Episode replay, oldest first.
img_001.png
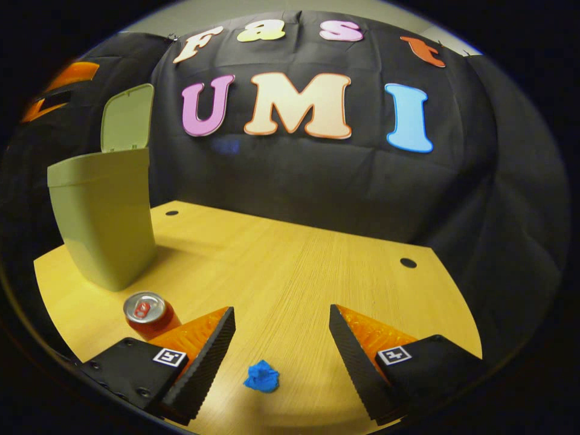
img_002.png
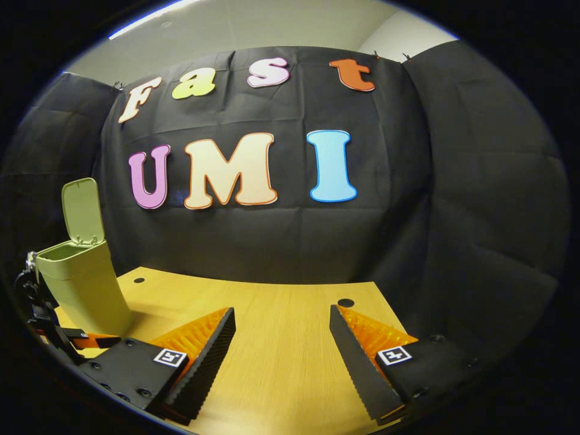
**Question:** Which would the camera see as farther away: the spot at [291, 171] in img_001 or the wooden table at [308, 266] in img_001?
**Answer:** The spot at [291, 171] in img_001.

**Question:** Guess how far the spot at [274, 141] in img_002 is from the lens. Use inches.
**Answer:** 27.5 in.

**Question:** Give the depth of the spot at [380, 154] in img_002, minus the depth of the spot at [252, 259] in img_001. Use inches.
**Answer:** 7.6 in.

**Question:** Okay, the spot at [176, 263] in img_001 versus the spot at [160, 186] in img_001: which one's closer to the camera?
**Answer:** The spot at [176, 263] in img_001.

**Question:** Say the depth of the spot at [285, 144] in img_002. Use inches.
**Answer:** 27.5 in.

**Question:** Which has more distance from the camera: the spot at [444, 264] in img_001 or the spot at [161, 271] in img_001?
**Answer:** The spot at [444, 264] in img_001.

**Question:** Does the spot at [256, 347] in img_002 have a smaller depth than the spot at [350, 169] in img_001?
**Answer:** Yes.

